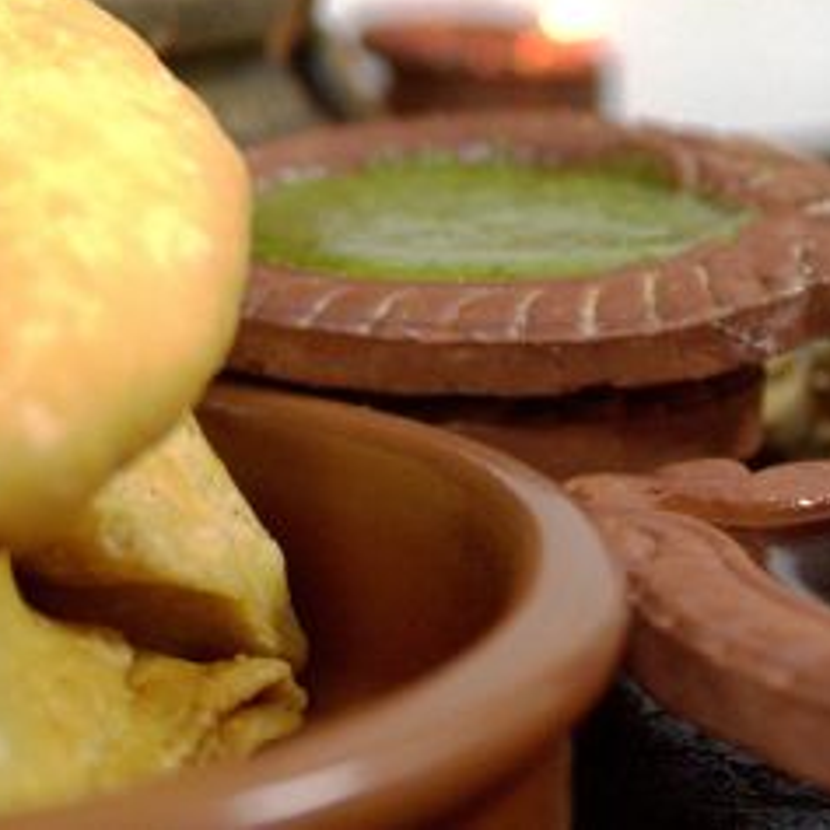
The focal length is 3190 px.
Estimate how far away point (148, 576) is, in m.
0.254
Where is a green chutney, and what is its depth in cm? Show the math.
Pixel: (481, 222)
Edge pixels: (257, 222), (747, 218)
Apparent size = √((747 − 257)² + (222 − 218)²) = 490 px
Actual size ≈ 5.4 cm
Depth = focal length × actual size ÷ apparent size = 3190 × 5.4 ÷ 490 = 35.2 cm
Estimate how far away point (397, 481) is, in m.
0.268
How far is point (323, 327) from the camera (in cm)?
30.5
